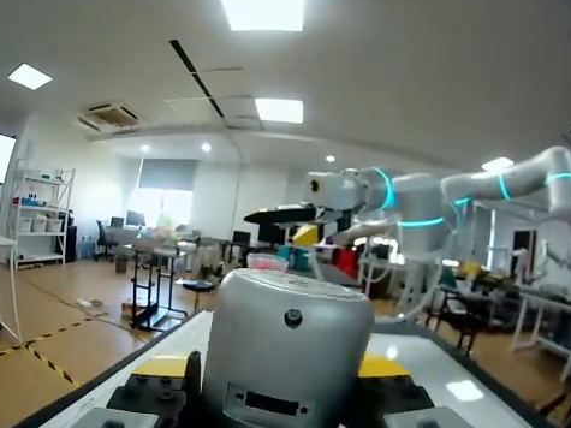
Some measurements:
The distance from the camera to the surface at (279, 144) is 4192 millimetres.
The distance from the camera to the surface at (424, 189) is 443 millimetres.
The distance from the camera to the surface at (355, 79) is 2312 millimetres.
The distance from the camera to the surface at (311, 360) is 62 millimetres.
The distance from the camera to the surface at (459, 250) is 4130 millimetres.
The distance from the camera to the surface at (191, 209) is 4949 millimetres.
